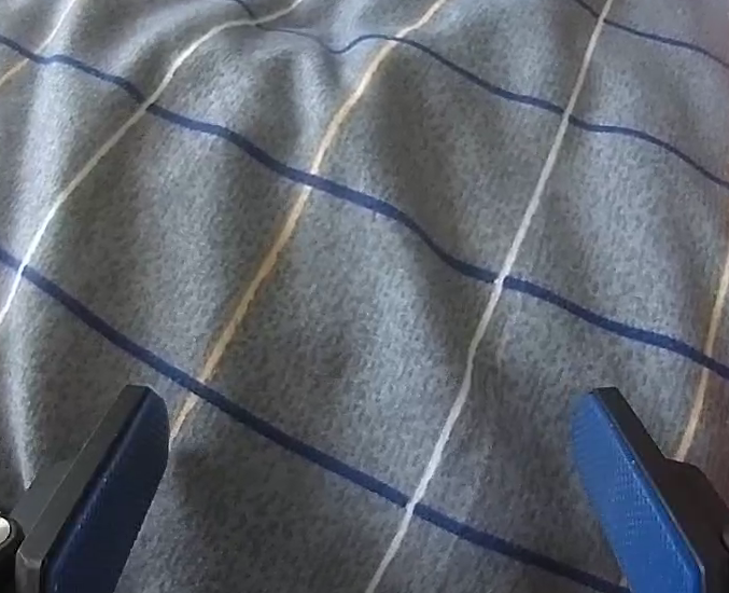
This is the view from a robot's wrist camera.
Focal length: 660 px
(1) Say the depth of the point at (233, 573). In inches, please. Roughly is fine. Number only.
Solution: 5
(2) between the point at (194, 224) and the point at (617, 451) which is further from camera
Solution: point at (194, 224)
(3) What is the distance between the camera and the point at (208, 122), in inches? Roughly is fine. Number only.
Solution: 6
